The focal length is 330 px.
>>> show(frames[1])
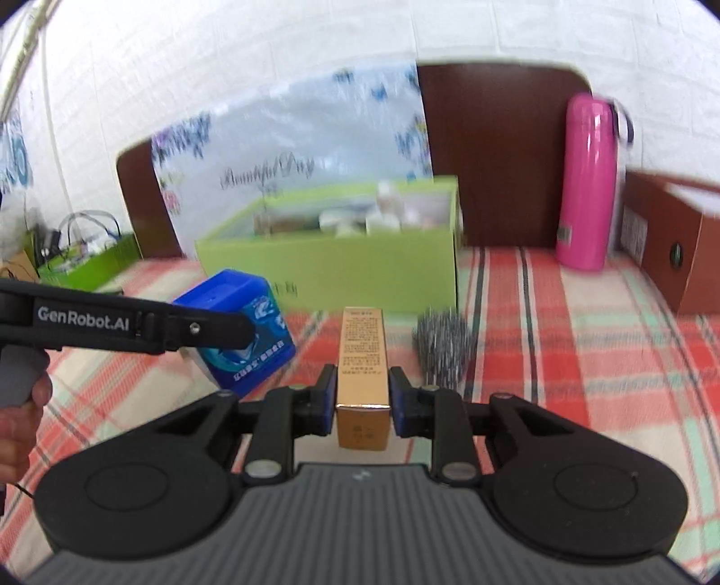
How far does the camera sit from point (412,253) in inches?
That's 10.7 inches.
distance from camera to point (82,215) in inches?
Around 26.3 inches.
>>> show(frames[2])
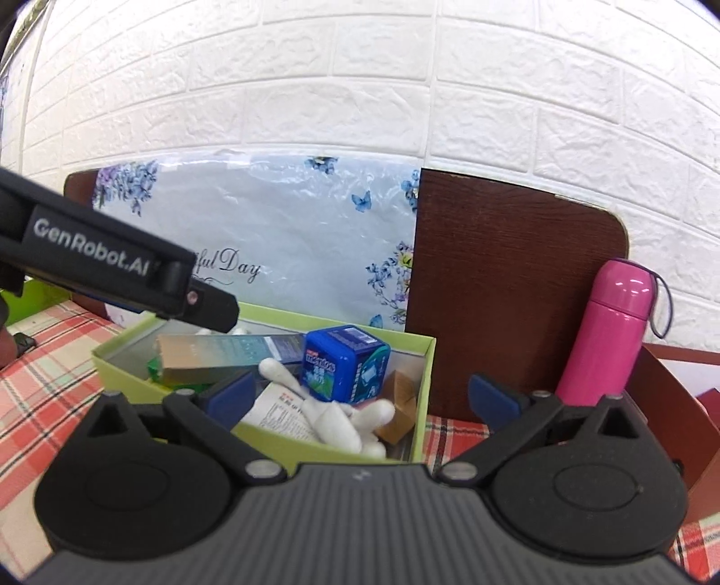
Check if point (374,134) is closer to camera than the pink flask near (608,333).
No
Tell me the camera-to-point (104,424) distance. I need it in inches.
Estimated at 2.5 inches.
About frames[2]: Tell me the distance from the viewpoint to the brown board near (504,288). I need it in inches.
It's about 11.2 inches away.
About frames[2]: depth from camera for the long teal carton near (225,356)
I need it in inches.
10.2 inches.
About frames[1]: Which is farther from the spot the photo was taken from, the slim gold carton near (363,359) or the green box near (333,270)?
The green box, by depth.
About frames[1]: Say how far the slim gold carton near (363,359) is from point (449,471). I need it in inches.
Around 3.1 inches.
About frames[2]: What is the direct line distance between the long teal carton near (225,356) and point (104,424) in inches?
approx 7.9 inches
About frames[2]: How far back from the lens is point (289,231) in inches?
I'd say 12.6 inches.
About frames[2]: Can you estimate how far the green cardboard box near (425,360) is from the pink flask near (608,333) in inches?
I'd say 6.4 inches.
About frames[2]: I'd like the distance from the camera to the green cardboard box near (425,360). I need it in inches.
Depth: 11.2 inches.
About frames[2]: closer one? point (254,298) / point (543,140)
That's point (543,140).
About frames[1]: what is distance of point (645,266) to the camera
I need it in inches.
About 11.1 inches.
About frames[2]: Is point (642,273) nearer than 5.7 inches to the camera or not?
No
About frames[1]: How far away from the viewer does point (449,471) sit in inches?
That's 2.3 inches.
